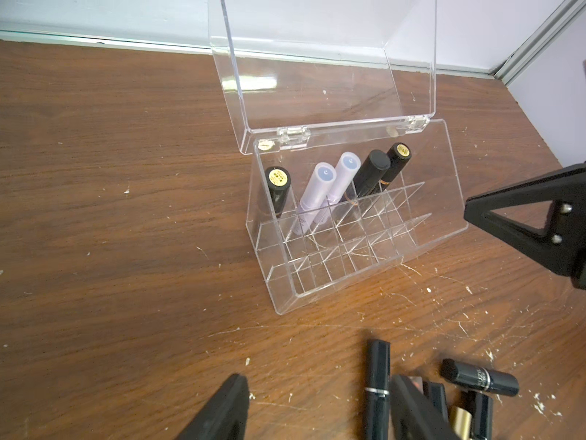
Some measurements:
Looking at this photo, what's the depth of point 455,17?
Answer:
17.1 inches
Looking at this photo, what's the depth of point 551,329?
Answer:
10.8 inches
Looking at this photo, what's the depth of point 339,256?
Answer:
9.8 inches
Looking at this photo, what's the depth of point 225,179?
Answer:
10.4 inches
Looking at this photo, what's the depth of point 123,148?
Answer:
10.1 inches
Looking at this photo, what's the depth of point 185,76?
Answer:
12.5 inches
depth of point 230,198
Answer:
10.1 inches
Tell me how far it is between point 225,179 and point 455,17.
Answer:
19.3 inches
